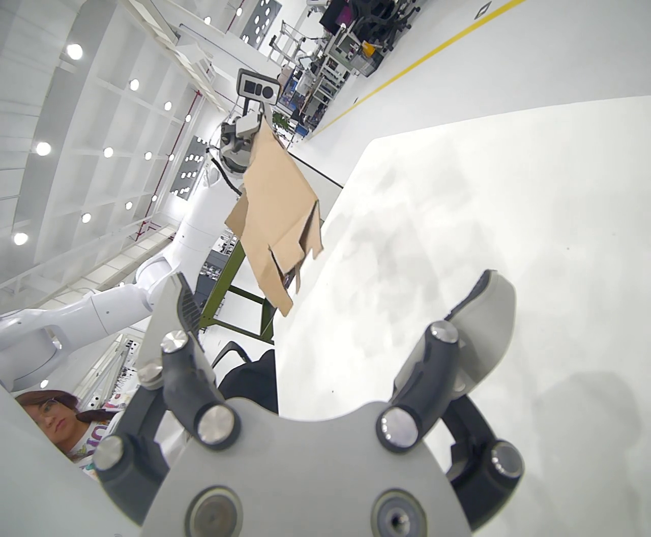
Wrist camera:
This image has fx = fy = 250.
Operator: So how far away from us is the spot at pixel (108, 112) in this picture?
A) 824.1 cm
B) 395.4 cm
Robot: B) 395.4 cm
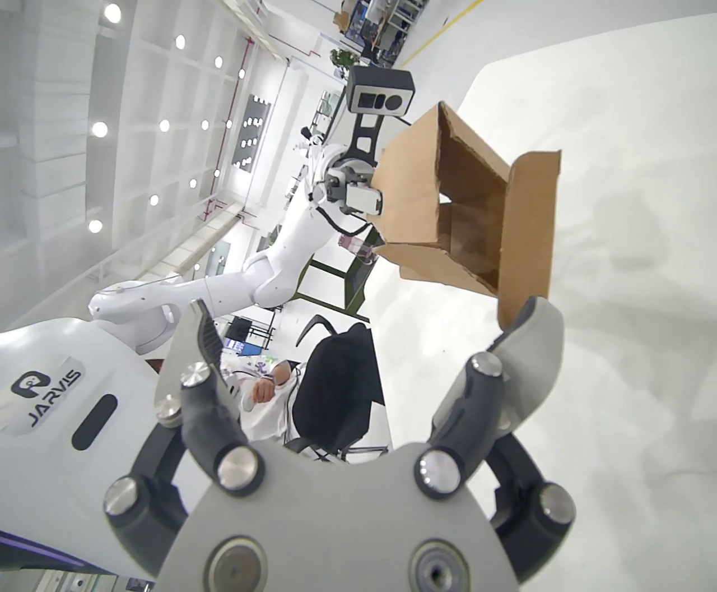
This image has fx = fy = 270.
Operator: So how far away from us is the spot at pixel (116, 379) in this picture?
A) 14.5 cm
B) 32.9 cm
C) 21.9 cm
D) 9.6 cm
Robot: B) 32.9 cm
